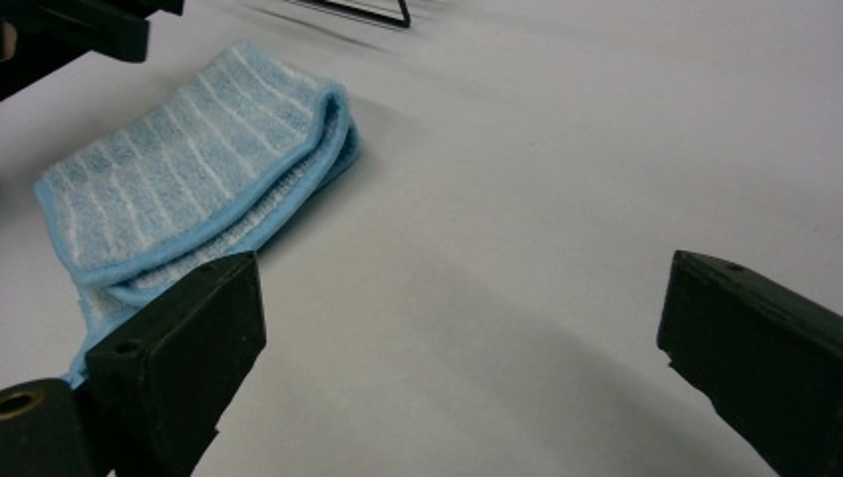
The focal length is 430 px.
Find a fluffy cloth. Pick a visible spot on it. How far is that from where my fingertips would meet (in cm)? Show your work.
Where the fingertips would meet: at (454, 271), depth ≈ 11.2 cm
Fluffy cloth: at (179, 191), depth ≈ 20.8 cm
Ahead = object depth - fingertip depth = 20.8 - 11.2 = 9.6 cm
Right of the fingertips ≈ -12.5 cm
Down from the fingertips ≈ -3.1 cm
Straight-line distance = √(ahead² + right² + down²) = √(9.6² + (-12.5)² + (-3.1)²) = 16.1 cm
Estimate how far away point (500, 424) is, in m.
0.128
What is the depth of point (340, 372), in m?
0.152
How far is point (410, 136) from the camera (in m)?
0.220
